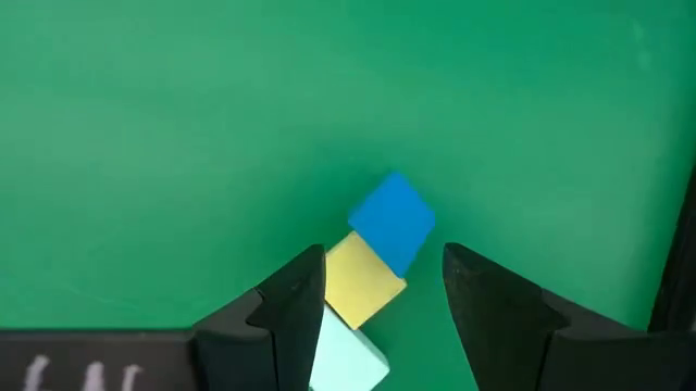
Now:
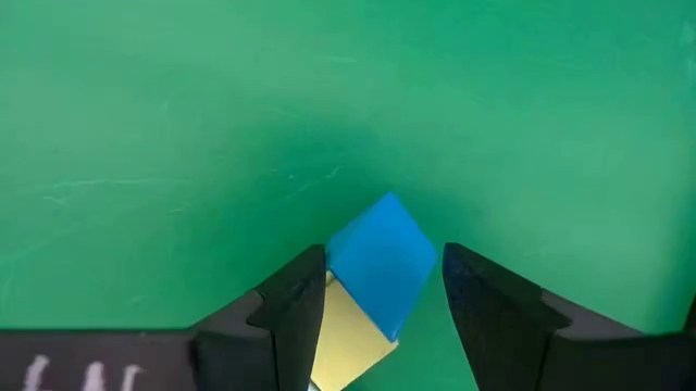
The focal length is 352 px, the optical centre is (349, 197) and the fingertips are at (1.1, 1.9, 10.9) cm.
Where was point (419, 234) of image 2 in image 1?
[422, 204]
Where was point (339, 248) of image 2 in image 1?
[356, 212]
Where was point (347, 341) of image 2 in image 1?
[362, 282]
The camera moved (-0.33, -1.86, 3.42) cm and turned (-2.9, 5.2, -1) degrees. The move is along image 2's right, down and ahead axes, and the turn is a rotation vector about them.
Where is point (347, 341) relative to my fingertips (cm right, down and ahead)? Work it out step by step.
Match in image 1: (362, 282)
Lens distortion: small
Without the rotation = (362, 282) rotated by (2.9, -5.2, 1) degrees = (329, 263)
Disparity in y = 263 - 341 = -78 px
Pixels from centre = 263 - 197 = 66 px
Depth = (focal length * move down - pixels from centre * move ahead) / disparity = (352 * (-1.86) - 66 * 3.42) / (-78) = (-654.72 - 225.72) / (-78) = -880.44 / (-78) = 11.3 cm
Right of the camera = (x - centre x) * depth / focal length = (347 - 349) * 11.3 / 352 = -0.1 cm
Down from the camera = (y - centre y) * depth / focal length = (341 - 197) * 11.3 / 352 = 4.6 cm
From the fingertips = (right, down, depth) - fingertips = (-0.1, 4.6, 11.3) - (1.1, 1.9, 10.9) = (-1.2, 2.7, 0.4) cm
Between the fingers? no
